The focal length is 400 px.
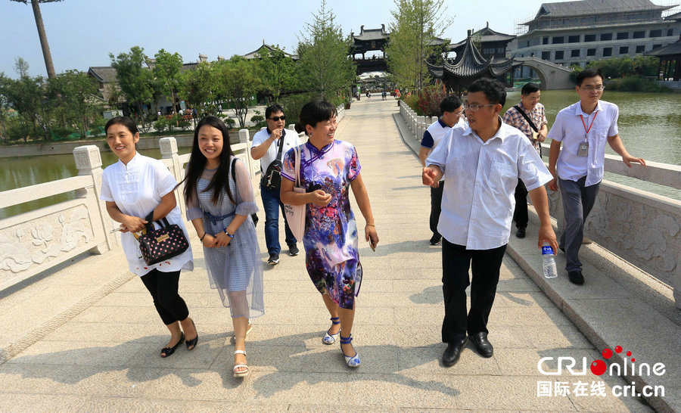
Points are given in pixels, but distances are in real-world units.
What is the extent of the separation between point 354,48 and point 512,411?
178 ft

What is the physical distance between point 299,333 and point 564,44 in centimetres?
6792

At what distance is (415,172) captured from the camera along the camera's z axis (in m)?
10.1

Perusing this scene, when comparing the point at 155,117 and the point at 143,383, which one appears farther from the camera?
the point at 155,117

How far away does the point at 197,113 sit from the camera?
104 ft

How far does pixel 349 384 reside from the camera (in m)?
2.45

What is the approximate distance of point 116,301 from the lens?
3775 millimetres

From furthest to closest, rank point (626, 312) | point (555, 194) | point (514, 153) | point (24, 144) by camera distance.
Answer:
point (24, 144), point (555, 194), point (626, 312), point (514, 153)

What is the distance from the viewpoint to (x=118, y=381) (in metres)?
2.61

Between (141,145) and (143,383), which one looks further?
(141,145)

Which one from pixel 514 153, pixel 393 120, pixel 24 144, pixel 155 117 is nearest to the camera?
pixel 514 153

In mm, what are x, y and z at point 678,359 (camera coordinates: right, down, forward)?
(1990, 902, 2355)

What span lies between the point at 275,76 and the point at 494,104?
3415 cm

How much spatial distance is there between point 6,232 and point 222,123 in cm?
289

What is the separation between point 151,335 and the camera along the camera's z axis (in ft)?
10.3

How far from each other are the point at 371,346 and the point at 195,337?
1.29 meters

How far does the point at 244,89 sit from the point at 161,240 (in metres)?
29.2

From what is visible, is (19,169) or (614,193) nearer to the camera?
(614,193)

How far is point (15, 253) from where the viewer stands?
388 cm

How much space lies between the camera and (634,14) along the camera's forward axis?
55688 mm

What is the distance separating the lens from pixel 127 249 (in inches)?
104

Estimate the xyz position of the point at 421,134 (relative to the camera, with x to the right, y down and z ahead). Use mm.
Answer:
(3012, -2676, 14812)

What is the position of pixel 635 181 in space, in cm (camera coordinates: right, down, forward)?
(828, -69, 1124)
